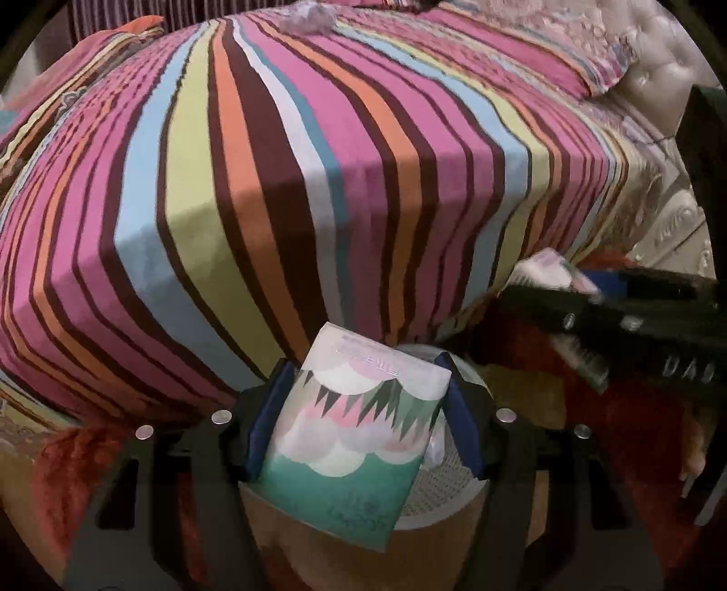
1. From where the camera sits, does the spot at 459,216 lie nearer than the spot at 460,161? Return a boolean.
False
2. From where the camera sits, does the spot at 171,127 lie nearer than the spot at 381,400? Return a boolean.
False
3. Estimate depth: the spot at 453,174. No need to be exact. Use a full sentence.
The spot at 453,174 sits 0.17m from the camera.
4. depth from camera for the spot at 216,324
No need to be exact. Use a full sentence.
The distance between the lens and the spot at 216,324 is 0.18m.
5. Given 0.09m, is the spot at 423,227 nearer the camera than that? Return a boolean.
False
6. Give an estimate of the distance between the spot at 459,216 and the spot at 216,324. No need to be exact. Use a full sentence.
Taking depth into account, the spot at 459,216 and the spot at 216,324 are 0.20m apart.
